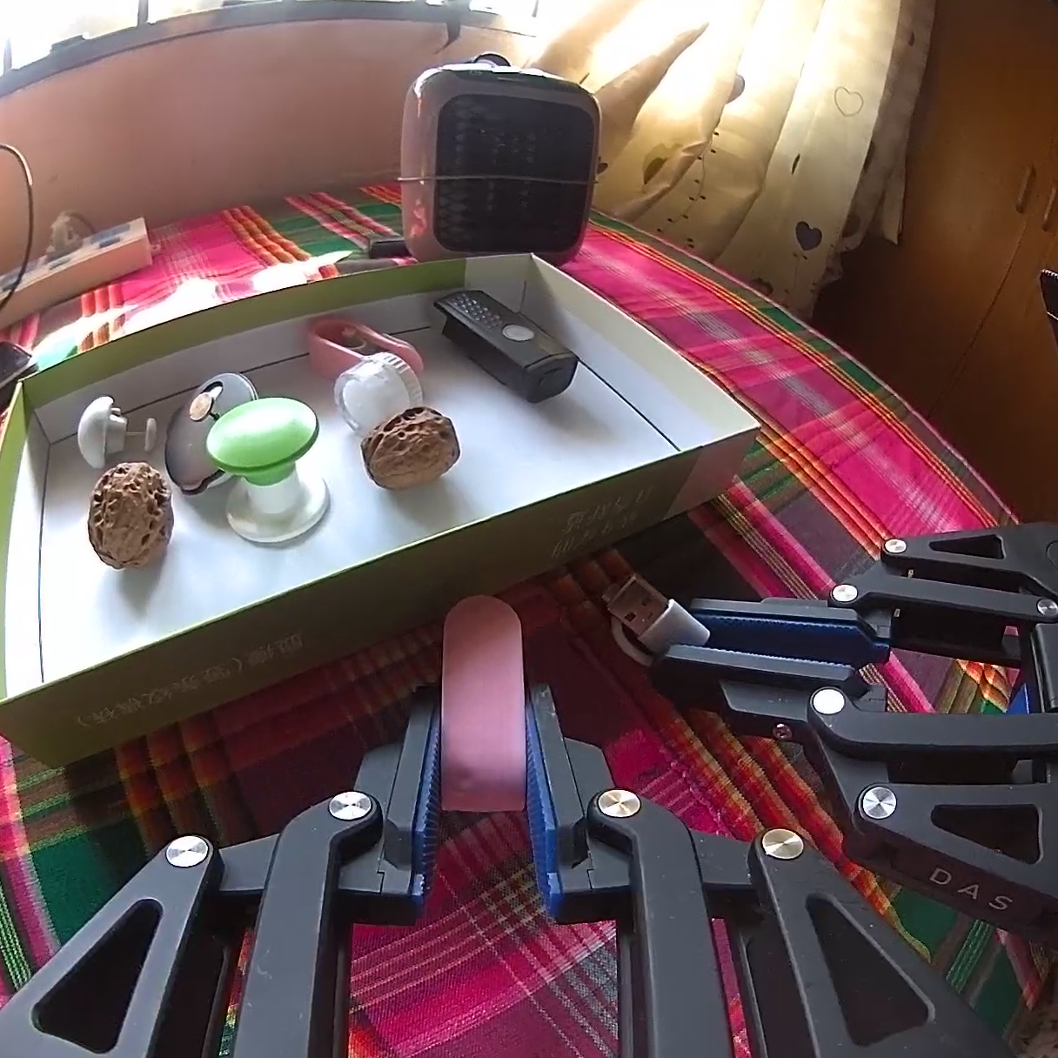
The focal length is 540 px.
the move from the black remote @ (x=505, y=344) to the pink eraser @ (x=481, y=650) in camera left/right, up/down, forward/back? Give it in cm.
Left by 1.0 centimeters, down by 10.4 centimeters and back by 8.1 centimeters
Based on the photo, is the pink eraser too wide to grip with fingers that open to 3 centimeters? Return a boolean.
False
